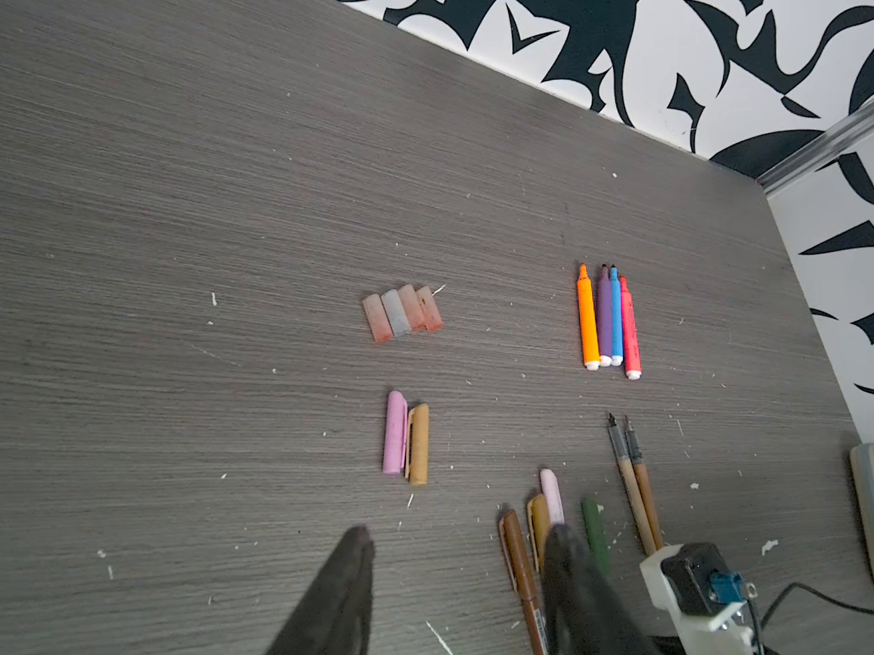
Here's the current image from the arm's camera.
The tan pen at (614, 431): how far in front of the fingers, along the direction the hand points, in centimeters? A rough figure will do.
28
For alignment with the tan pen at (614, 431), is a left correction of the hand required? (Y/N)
N.
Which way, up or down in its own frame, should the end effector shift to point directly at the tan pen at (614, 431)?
down
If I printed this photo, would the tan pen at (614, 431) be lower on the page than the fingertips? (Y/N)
N.
